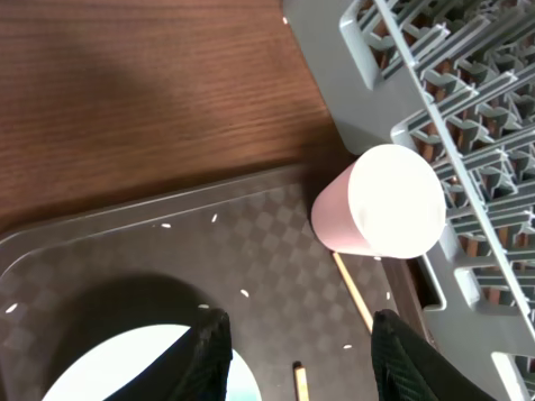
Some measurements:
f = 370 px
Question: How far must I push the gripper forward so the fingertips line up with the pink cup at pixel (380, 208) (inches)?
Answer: 5.5

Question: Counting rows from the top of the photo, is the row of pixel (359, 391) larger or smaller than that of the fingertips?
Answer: larger

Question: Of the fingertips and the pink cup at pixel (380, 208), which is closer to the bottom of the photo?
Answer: the fingertips

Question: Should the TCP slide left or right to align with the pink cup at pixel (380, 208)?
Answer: right

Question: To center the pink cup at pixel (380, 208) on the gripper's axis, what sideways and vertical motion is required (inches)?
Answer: right 2.0; down 1.5

